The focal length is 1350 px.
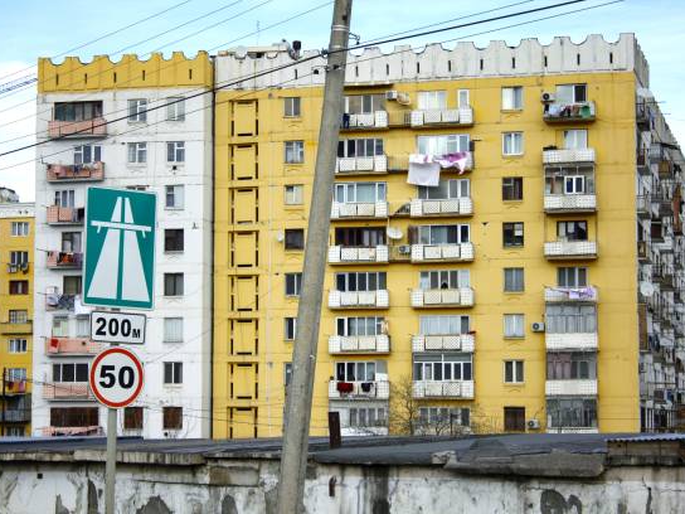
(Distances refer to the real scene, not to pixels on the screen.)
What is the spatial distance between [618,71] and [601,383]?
17.7 metres

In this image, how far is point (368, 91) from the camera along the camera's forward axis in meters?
78.8

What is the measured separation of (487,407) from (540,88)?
59.9 ft

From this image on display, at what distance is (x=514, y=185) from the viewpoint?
252 feet

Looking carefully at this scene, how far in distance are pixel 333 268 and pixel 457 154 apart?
32.5ft

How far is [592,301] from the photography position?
7481cm

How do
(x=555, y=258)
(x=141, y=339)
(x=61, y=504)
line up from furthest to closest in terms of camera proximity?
(x=555, y=258), (x=61, y=504), (x=141, y=339)

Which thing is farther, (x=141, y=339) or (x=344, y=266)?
(x=344, y=266)

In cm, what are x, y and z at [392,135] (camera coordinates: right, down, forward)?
(289, -707, 7840)

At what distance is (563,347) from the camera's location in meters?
74.5

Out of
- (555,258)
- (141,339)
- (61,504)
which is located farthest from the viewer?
(555,258)

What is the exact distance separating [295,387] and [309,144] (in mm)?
67125

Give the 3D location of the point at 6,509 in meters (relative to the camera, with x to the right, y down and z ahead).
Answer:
(-5.74, 4.32, 23.02)

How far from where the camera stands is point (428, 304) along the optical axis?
7686 centimetres

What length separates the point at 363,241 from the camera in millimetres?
78575

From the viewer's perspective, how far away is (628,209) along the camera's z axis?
75.8 metres

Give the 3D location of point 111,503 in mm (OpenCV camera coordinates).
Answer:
(-1962, 2091, 11429)

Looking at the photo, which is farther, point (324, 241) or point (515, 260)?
point (515, 260)

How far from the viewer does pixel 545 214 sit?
250ft

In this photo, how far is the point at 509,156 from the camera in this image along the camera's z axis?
3022 inches

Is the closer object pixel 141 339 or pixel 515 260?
pixel 141 339

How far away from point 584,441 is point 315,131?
5452cm

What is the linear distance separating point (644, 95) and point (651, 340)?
14.3 m
